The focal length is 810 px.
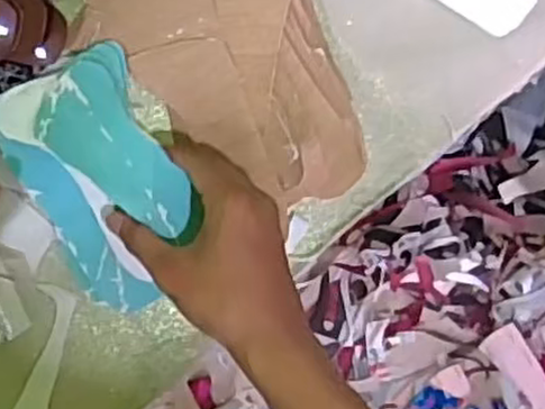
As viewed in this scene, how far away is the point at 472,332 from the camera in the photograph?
1.485 m

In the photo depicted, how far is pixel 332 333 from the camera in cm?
141.8

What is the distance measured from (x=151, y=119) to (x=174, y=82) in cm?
3.3

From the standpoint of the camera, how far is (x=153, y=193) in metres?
0.510

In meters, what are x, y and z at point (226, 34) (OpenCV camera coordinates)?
(-0.033, -0.117, 0.553)

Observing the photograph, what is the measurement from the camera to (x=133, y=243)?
0.502 meters

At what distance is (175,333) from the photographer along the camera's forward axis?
592 mm

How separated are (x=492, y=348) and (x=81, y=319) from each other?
1.074 meters

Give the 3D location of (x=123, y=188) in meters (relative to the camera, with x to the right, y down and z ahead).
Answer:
(-0.097, -0.011, 0.508)

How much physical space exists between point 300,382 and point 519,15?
0.331 meters

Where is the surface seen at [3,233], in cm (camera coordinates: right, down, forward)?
(-19.1, 2.0, 55.3)

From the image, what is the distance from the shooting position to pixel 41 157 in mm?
530

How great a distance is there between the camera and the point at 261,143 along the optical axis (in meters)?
0.568

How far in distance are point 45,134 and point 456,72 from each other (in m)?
0.314

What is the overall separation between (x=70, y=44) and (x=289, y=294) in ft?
0.763

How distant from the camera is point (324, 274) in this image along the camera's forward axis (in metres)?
1.404

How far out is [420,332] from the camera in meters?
1.464
